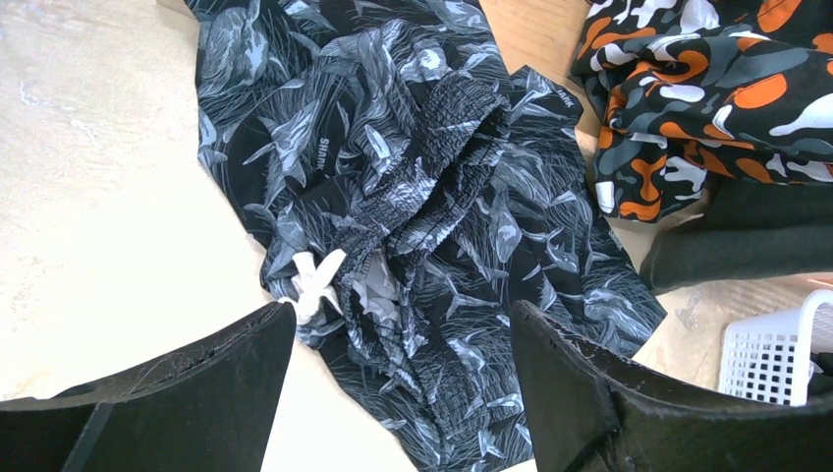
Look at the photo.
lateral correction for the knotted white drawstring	Left
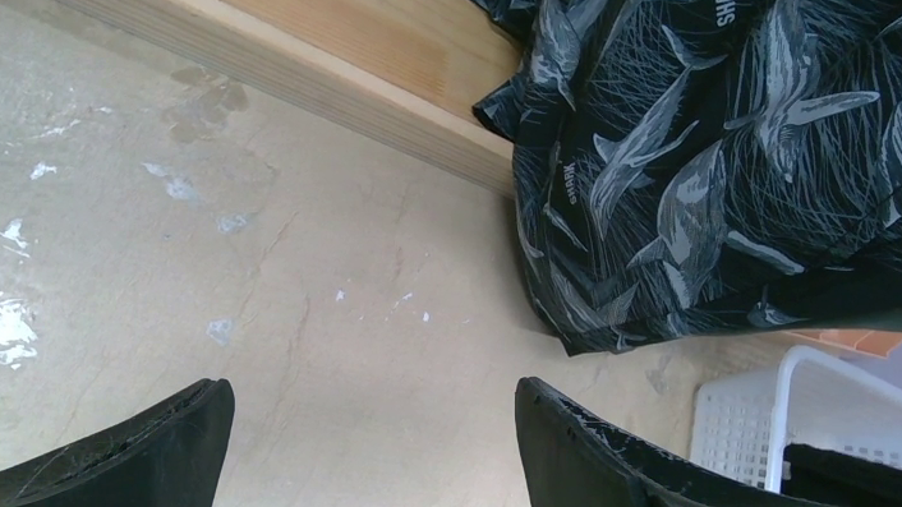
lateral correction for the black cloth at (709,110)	Right
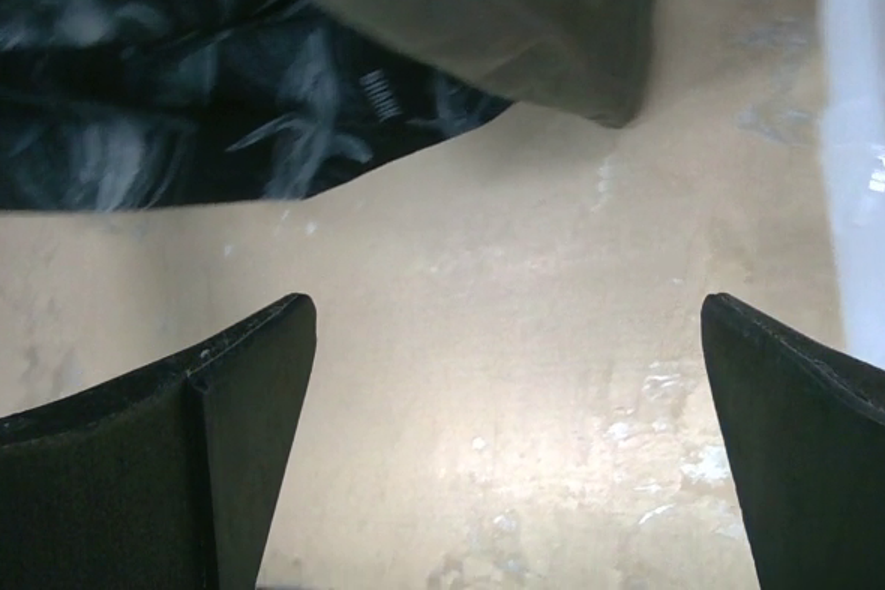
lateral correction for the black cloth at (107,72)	Left
